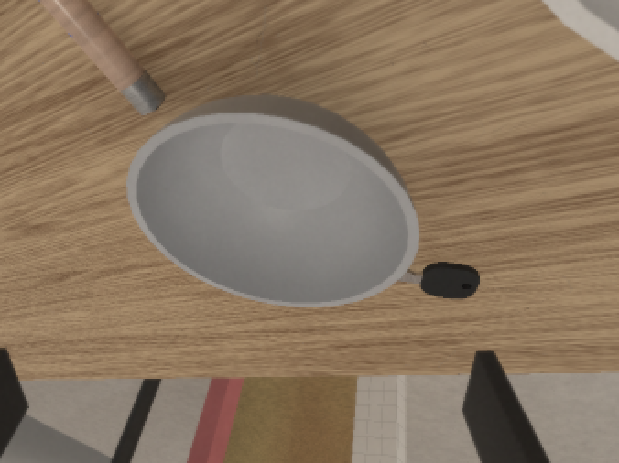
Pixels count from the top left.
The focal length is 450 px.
A string stretched from the battery located at x=101, y=44 to the bowl located at x=275, y=202 would measure 0.081 m.
Of the two, the key located at x=445, y=280 and the battery located at x=101, y=44, the one nearest the camera is the battery.
In the real scene, the spot at pixel x=286, y=70 and the key located at x=445, y=280 are separated by 0.113 m, point to point.
Between the bowl located at x=275, y=202 and the spot at pixel x=163, y=280, the nearer to the camera turns out to be the bowl located at x=275, y=202.
